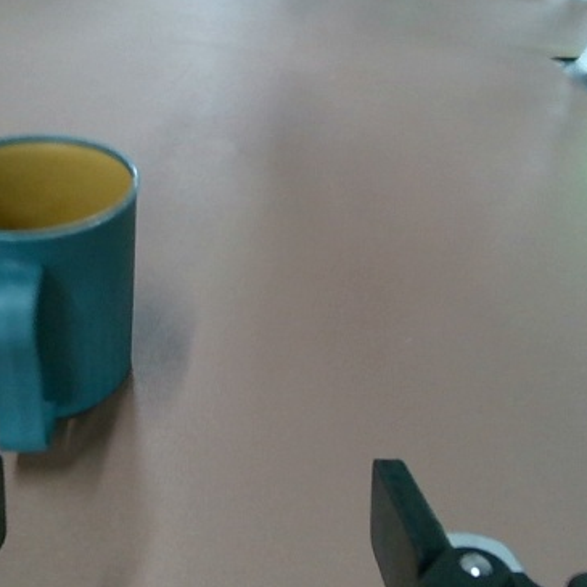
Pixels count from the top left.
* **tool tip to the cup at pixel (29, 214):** 159 mm
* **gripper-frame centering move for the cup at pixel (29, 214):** left: 81 mm / up: 60 mm
